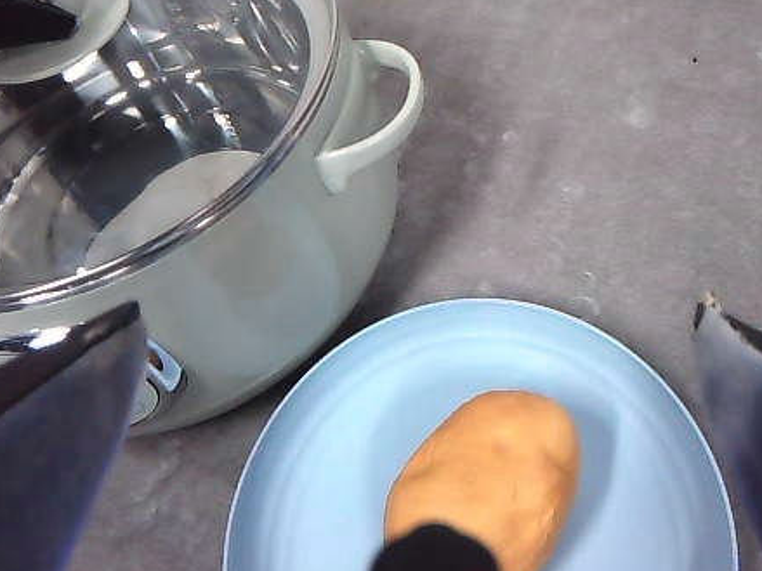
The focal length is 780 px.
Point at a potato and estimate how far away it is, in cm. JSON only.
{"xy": [486, 478], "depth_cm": 28.6}
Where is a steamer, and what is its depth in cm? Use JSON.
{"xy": [289, 262], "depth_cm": 32.8}
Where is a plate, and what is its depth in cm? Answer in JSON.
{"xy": [651, 455], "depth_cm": 33.3}
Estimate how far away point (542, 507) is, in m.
0.283
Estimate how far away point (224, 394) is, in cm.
34.8
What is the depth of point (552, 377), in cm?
36.3
